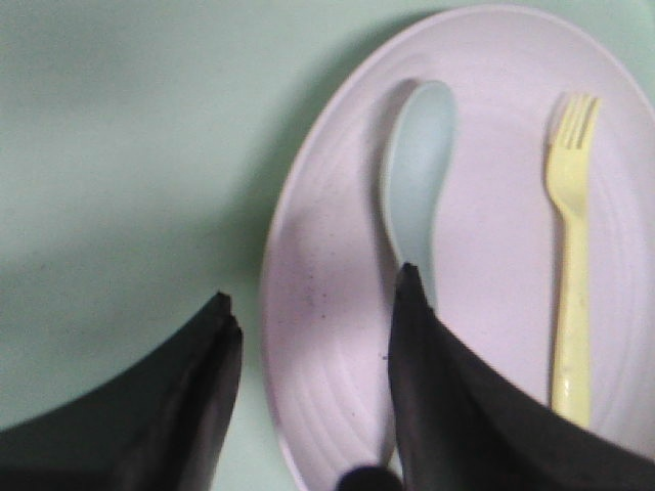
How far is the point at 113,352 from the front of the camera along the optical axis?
0.152 metres

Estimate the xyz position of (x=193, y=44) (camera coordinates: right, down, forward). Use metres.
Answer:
(-0.043, -0.058, 0.163)

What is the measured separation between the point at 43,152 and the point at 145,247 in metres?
0.039

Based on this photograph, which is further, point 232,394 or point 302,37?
point 302,37

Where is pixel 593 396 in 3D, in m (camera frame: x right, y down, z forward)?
(0.130, 0.085, 0.248)

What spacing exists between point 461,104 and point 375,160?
0.164 feet

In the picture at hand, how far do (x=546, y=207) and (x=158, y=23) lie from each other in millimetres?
185

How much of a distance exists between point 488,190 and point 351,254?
0.074m

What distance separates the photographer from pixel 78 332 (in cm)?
14.8

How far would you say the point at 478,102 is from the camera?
219mm

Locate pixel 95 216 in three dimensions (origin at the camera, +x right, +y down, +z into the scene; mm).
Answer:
(-69, -2, 150)

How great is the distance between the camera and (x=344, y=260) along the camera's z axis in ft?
0.615

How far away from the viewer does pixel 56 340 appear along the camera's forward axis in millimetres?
146

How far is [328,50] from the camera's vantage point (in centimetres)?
18.6

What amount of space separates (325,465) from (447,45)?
0.160m

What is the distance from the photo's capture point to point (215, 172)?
6.53 inches

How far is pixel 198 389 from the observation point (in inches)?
3.45

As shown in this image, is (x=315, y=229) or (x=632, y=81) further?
(x=632, y=81)

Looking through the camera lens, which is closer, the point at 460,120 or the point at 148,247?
the point at 148,247

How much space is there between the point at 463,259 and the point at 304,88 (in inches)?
3.82

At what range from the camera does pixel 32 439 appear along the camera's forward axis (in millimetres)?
64

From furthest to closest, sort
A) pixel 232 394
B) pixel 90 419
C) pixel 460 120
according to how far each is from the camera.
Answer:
1. pixel 460 120
2. pixel 232 394
3. pixel 90 419

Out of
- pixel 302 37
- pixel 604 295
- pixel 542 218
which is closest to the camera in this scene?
pixel 302 37
